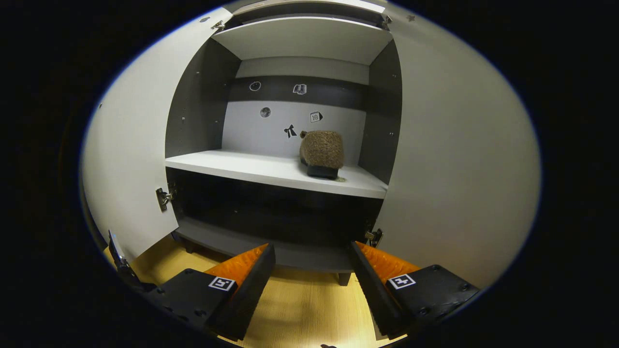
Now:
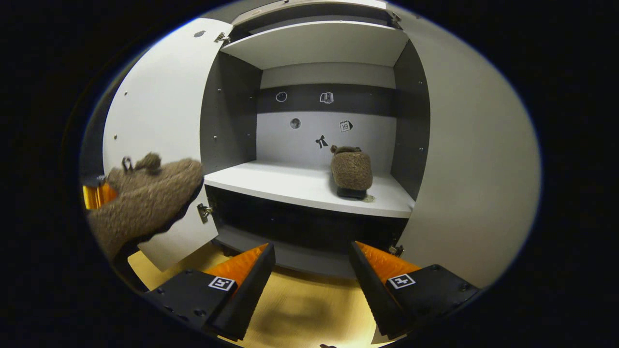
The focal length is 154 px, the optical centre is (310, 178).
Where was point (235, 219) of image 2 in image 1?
[196, 210]
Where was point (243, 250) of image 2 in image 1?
[209, 244]
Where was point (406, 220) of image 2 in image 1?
[381, 201]
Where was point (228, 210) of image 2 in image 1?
[189, 199]
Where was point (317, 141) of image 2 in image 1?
[286, 130]
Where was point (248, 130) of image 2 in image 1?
[216, 117]
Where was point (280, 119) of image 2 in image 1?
[250, 107]
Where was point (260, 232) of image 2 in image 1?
[223, 224]
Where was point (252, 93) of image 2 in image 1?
[226, 80]
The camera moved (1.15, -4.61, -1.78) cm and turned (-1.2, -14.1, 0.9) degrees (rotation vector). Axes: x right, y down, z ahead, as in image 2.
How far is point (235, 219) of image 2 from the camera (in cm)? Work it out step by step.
In image 1: (196, 210)
Lens distortion: too large to triangulate
Estimated depth ≈ 45.5 cm
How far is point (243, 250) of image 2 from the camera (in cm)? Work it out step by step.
In image 1: (209, 244)
Lens distortion: too large to triangulate
Estimated depth ≈ 33.1 cm
